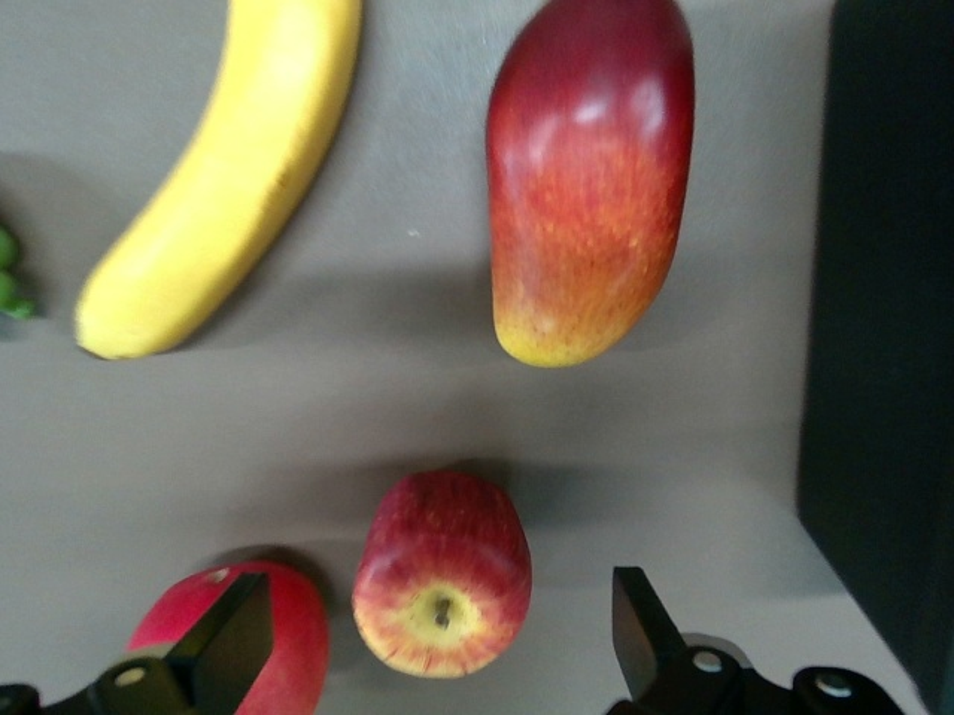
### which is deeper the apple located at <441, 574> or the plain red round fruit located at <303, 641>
Looking at the apple located at <441, 574> and the plain red round fruit located at <303, 641>, the one further back is the plain red round fruit.

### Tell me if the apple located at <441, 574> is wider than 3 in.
no

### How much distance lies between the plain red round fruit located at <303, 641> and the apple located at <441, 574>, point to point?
Measured point to point, the plain red round fruit located at <303, 641> and the apple located at <441, 574> are 77 mm apart.

